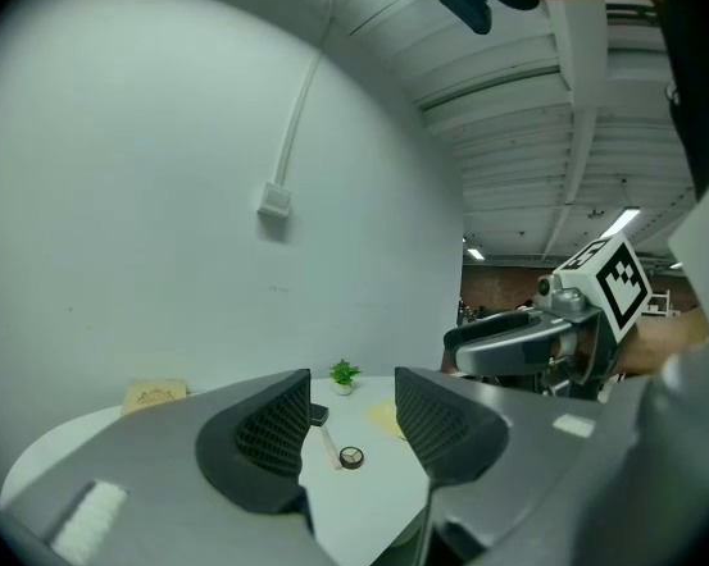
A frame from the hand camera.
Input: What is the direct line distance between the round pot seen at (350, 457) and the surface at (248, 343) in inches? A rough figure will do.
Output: 16in
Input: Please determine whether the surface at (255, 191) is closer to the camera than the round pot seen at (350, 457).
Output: no
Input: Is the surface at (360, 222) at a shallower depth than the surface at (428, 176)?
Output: yes
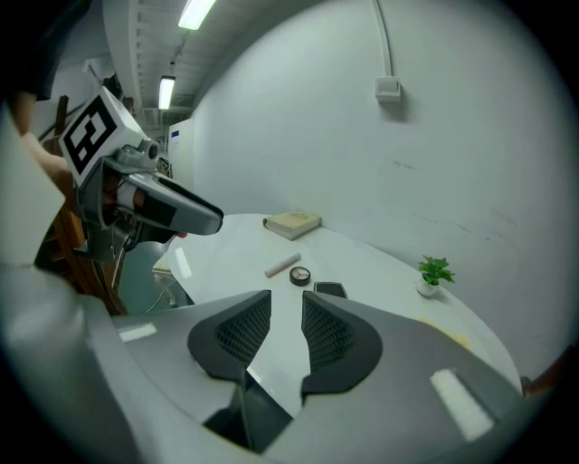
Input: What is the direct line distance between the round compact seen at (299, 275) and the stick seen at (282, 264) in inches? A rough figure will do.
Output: 2in
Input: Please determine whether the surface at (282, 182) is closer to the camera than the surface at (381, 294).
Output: no
